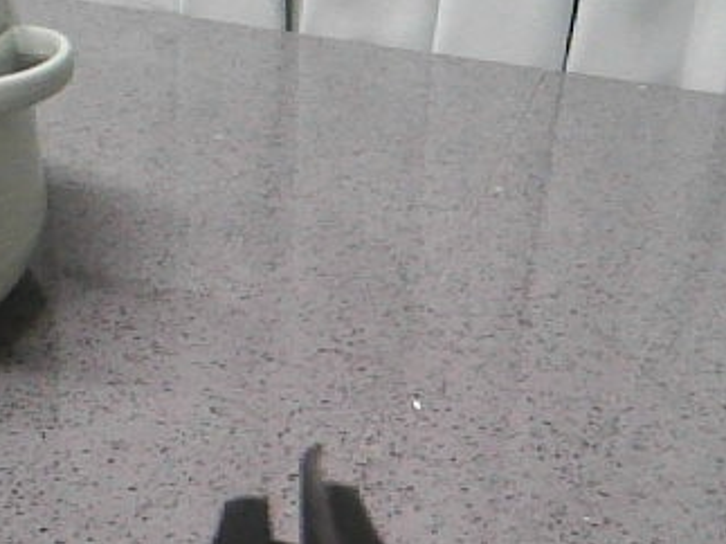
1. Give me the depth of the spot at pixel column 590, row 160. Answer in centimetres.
Roughly 63.1 cm from the viewpoint.
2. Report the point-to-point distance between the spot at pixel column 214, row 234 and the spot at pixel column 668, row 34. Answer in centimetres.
Best guess: 36.9 cm.
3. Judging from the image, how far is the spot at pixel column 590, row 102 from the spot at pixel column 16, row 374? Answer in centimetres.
About 42.9 cm.
